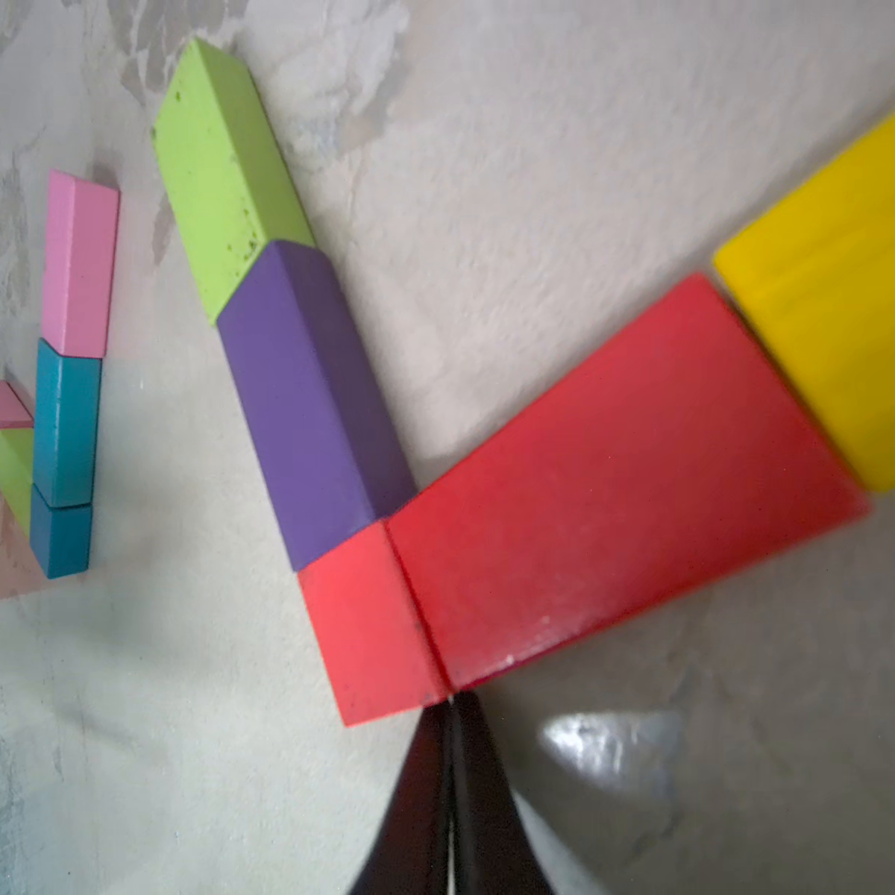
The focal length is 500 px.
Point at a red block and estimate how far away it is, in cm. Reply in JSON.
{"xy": [666, 468], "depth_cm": 6.2}
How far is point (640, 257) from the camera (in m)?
0.07
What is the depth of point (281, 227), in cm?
11.1
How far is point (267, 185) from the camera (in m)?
0.12
